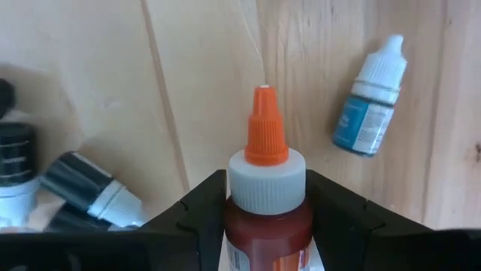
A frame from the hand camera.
Q1. If the arm must grab whichever item is horizontally nearer the left edge of the image, which does it take, the blue dropper at pixel column 370, row 113 or the orange-tipped bottle at pixel column 267, row 203?
Options: the orange-tipped bottle | the blue dropper
A1. the orange-tipped bottle

Q2. Rotate the picture so its right edge becomes the top. Is the orange-tipped bottle at pixel column 267, row 203 now above or below the blue dropper at pixel column 370, row 113?
Options: above | below
A2. below

